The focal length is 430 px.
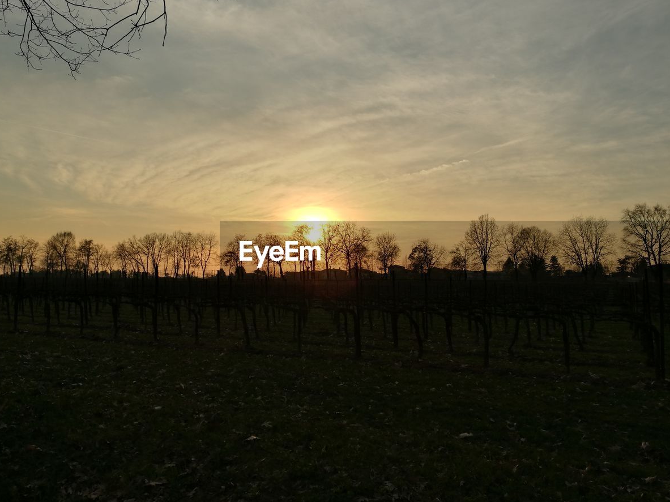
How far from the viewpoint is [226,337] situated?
21.5 metres

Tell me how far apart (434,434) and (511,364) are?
25.9 feet

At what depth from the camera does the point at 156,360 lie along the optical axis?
14911 millimetres

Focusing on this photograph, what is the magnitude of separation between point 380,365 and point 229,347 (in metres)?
7.21

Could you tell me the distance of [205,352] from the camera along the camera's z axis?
16998 millimetres

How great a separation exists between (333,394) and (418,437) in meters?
3.32

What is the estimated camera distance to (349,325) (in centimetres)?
2759

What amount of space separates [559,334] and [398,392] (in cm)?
1672

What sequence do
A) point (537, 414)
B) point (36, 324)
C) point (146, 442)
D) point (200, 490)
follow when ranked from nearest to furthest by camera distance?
point (200, 490)
point (146, 442)
point (537, 414)
point (36, 324)

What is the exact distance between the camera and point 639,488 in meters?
6.26

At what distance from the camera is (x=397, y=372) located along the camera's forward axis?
13.5 m

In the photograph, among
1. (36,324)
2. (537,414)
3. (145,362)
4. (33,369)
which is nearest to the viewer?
(537,414)

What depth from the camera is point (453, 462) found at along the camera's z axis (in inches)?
276

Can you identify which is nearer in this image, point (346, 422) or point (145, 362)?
point (346, 422)

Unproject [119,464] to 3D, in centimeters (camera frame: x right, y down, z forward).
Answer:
(-351, 349, 689)

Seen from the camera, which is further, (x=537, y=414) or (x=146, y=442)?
(x=537, y=414)

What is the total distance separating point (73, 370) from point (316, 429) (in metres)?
8.57

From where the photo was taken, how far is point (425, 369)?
14.0m

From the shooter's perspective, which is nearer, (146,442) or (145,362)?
(146,442)

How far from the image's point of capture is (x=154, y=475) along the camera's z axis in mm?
6569

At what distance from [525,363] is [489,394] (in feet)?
16.6

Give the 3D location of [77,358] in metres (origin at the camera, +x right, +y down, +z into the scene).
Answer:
(-8.95, 3.75, 14.67)

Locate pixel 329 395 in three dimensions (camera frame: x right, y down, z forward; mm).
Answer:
(-132, 3702, 10857)
